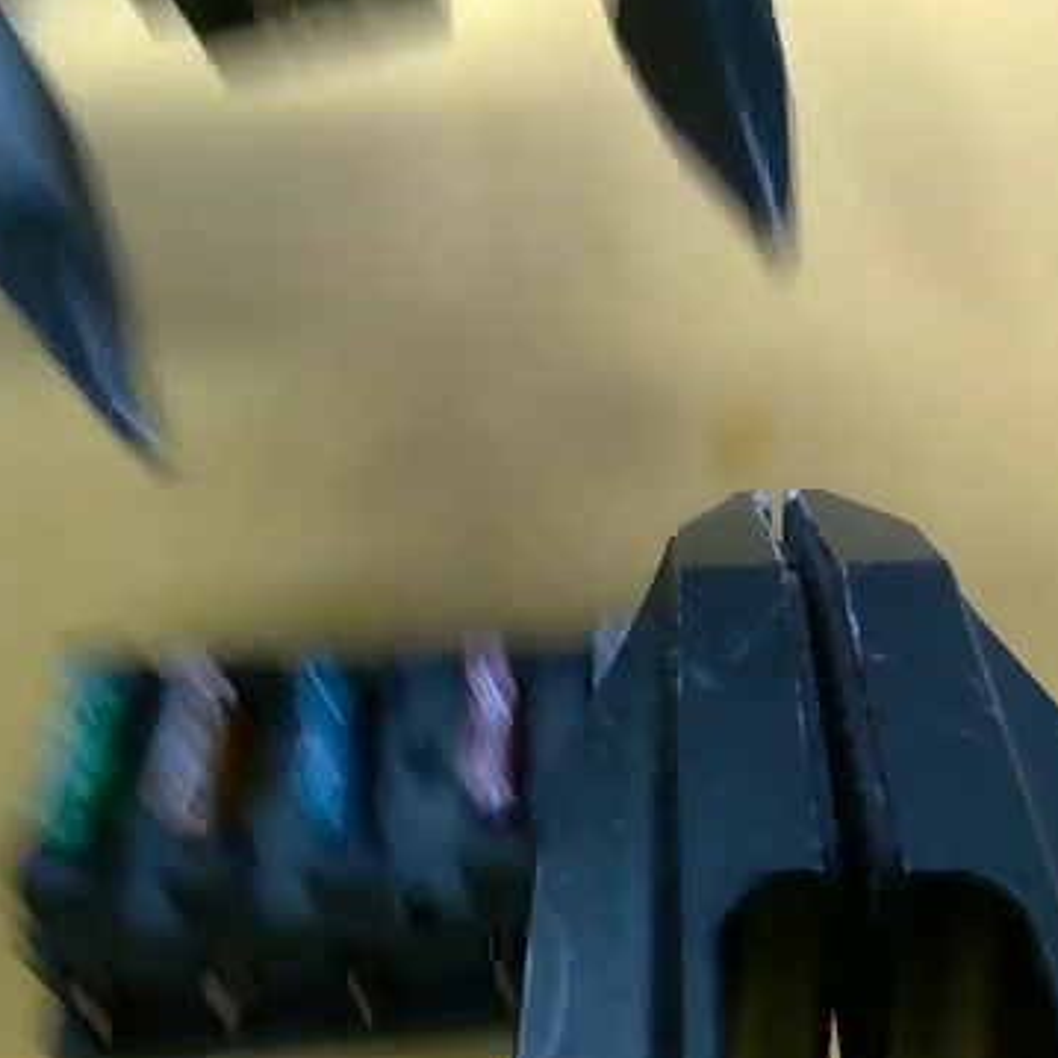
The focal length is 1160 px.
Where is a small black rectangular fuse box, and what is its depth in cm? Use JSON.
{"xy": [296, 838], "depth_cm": 12.7}
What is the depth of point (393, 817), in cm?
13.0
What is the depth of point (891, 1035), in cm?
6.3
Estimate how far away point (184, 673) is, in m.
0.138
